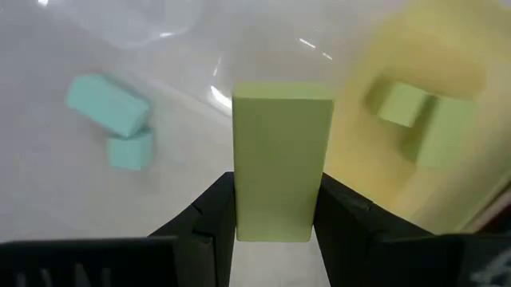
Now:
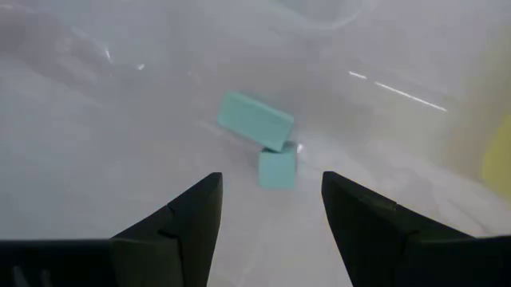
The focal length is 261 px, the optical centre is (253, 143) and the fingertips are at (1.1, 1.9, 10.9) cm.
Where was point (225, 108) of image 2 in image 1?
[77, 93]
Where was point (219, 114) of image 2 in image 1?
[68, 96]
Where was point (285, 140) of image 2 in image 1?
[137, 125]
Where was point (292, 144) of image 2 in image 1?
[148, 128]
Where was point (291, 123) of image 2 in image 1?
[142, 112]
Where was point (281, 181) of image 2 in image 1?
[131, 162]
